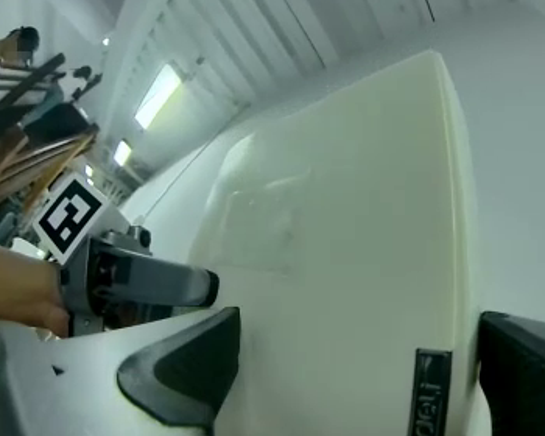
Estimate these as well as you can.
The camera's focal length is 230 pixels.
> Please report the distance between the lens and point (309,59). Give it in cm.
~150.1 centimeters.
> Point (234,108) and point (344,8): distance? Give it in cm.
~149.0 centimeters.
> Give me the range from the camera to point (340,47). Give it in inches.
~46.5 inches.
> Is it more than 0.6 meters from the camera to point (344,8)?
Yes.
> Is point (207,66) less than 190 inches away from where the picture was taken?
Yes.
